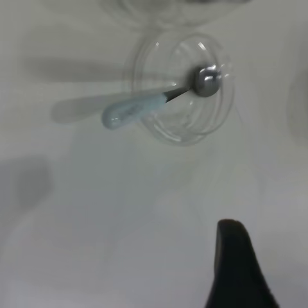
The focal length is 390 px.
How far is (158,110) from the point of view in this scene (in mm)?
296

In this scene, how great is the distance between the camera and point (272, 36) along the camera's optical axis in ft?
1.260

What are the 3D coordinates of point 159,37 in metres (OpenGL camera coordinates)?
(0.004, 0.087, -0.294)

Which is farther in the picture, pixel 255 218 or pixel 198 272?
pixel 255 218

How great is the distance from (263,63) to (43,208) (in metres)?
0.251

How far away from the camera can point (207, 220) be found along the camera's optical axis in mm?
336

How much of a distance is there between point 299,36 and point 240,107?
0.122 meters

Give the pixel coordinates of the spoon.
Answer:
(137, 109)

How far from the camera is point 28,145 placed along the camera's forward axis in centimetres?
23.3

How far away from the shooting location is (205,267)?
0.336m

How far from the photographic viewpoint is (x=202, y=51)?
1.060 ft

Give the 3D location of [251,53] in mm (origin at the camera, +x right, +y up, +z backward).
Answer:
(89, 93, -364)

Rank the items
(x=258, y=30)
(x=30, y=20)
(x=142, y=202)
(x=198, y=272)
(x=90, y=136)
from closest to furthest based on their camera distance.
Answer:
(x=30, y=20)
(x=90, y=136)
(x=142, y=202)
(x=198, y=272)
(x=258, y=30)

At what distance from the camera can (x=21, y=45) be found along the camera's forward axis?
0.749ft

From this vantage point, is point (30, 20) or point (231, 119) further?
point (231, 119)

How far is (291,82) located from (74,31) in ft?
0.817

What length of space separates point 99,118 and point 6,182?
0.239ft

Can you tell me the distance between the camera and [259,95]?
376 mm

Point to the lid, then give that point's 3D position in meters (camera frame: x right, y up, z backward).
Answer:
(167,132), at (0.010, 0.017, -0.303)
